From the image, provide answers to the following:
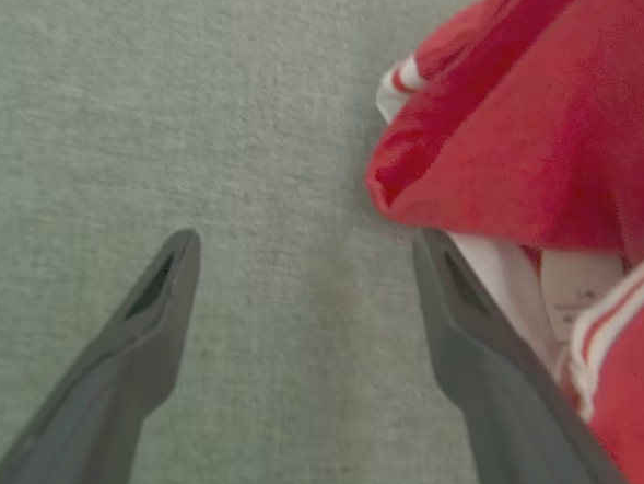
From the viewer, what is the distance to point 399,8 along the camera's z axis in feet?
0.639

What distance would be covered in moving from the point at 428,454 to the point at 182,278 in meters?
0.082

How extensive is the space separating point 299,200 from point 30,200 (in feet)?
0.226

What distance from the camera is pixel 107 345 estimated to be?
3.11 inches

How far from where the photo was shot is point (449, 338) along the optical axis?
0.088m

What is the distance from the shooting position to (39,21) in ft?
0.477

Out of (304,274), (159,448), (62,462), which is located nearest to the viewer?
(62,462)

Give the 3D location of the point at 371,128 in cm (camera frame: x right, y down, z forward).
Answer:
(1.5, -3.6, 16.8)

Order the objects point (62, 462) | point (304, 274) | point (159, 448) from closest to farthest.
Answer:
1. point (62, 462)
2. point (159, 448)
3. point (304, 274)

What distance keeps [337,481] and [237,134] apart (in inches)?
3.75

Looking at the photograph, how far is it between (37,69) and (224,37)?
55mm

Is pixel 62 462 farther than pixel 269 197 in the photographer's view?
No

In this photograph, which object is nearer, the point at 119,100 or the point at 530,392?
the point at 530,392

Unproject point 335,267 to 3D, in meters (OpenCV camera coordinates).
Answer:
(0.003, 0.007, 0.147)

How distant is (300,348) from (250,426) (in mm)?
22

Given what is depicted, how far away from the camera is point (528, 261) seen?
0.152 meters

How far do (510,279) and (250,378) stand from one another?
7.4 cm

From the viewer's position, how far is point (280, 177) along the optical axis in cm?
15.1

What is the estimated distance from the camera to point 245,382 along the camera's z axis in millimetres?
129

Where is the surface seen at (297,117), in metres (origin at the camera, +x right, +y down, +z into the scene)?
(-0.007, -0.037, 0.160)

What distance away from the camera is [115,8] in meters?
0.155

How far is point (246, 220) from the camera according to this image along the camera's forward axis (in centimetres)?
14.3

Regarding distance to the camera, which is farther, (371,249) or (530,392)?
(371,249)
